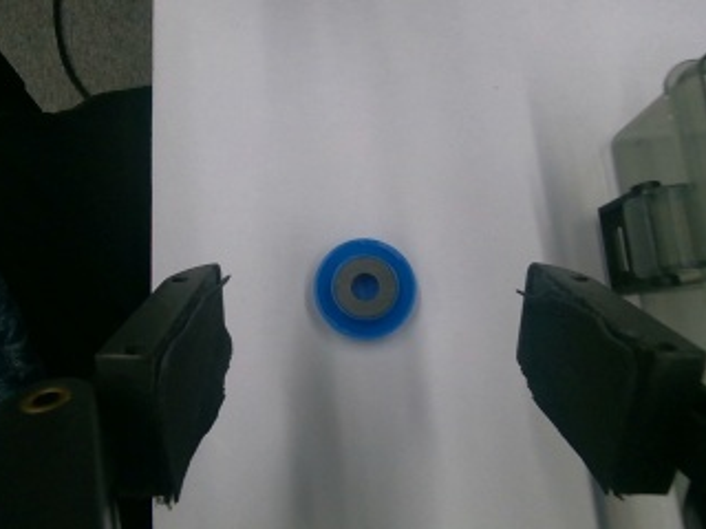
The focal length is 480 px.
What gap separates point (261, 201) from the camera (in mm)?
149

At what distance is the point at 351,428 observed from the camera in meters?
0.137

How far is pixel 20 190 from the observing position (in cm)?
25.1

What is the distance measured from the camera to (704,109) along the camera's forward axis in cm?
11.1

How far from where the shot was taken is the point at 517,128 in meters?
0.154

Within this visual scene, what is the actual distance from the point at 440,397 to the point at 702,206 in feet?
0.261

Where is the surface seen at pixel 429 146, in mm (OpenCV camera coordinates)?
(24, -37, 152)

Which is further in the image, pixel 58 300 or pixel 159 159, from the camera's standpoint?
pixel 58 300

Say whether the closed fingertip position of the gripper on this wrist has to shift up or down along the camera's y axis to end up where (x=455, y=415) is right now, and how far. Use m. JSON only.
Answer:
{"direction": "down", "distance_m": 0.037}

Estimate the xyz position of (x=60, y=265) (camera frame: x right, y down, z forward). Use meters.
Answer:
(-0.148, 0.001, 0.234)

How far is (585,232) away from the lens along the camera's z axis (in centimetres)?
14.8

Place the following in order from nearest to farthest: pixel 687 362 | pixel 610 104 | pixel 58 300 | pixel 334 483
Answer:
pixel 687 362
pixel 334 483
pixel 610 104
pixel 58 300

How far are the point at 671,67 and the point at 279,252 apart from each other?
0.138 m

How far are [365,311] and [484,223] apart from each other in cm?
4.7

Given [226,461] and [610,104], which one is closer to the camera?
[226,461]

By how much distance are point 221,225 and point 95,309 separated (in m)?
0.127

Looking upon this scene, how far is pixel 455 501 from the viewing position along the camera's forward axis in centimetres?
13.5

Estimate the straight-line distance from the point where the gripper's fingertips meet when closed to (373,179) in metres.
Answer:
0.050

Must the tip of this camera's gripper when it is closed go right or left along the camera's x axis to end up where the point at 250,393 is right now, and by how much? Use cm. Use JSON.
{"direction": "left", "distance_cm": 3.3}

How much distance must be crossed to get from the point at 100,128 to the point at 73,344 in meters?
0.134

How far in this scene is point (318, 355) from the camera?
0.462 ft

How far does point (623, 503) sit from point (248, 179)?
143mm

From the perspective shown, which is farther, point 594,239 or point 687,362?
point 594,239

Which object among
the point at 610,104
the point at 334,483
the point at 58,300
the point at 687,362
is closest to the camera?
the point at 687,362

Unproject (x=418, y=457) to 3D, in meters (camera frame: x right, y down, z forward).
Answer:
(0.018, 0.055, 0.136)

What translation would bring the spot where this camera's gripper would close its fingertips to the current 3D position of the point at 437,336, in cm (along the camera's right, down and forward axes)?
(2.1, 1.5, 3.0)

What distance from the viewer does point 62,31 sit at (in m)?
0.948
